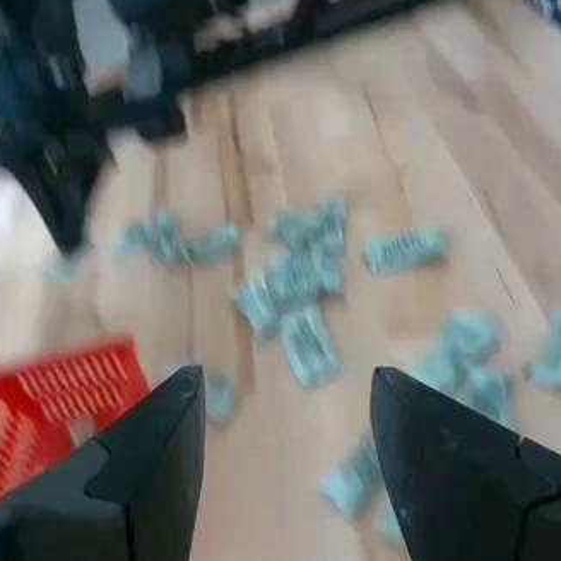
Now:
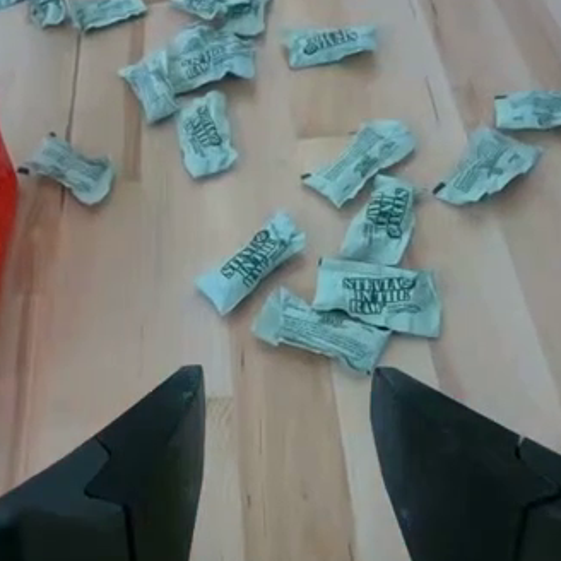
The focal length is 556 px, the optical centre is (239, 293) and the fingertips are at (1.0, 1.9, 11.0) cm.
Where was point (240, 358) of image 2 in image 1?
[368, 557]
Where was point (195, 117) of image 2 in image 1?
[297, 329]
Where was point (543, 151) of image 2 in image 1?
out of view
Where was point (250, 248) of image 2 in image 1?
[361, 449]
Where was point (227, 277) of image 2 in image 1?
[345, 478]
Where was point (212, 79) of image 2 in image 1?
[307, 293]
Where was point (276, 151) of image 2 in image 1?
[371, 352]
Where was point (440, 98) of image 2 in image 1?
[513, 286]
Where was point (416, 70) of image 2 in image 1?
[486, 263]
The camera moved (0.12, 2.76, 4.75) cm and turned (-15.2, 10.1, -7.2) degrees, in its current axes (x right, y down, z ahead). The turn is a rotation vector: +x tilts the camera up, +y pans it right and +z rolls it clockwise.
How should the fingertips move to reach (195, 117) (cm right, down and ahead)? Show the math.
Same point in image 1: (297, 329)
Lens distortion: small
With the camera's turn undone = (297, 329) rotated by (15.2, -10.1, 7.2) degrees = (203, 181)
Shift in y = 181 - 117 = 64 px
Pixels from centre = 181 - 293 = -112 px
Depth = (focal length * move down - pixels from centre * move ahead) / shift = (556 * 2.76 - (-112) * 4.75) / 64 = (1534.56 - (-532)) / 64 = 2066.56 / 64 = 32.3 cm
Right of the camera = (x - centre x) * depth / focal length = (195 - 239) * 32.3 / 556 = -2.6 cm
Down from the camera = (y - centre y) * depth / focal length = (117 - 293) * 32.3 / 556 = -10.2 cm
Offset = (right, down, depth) - fingertips = (-2.6, -10.2, 32.3) - (1.0, 1.9, 11.0) = (-3.6, -12.1, 21.3) cm
Is that point where the fingertips would close? no
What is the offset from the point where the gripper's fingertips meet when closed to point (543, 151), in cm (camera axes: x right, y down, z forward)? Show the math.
Same point in image 1: out of view, so can't triangulate
Depth ≈ 27.9 cm
Right of the camera ≈ 15.4 cm
Down from the camera ≈ -7.2 cm
Offset = (right, down, depth) - fingertips = (15.4, -7.2, 27.9) - (1.0, 1.9, 11.0) = (14.4, -9.1, 16.9) cm
Is that point where the fingertips would close? no
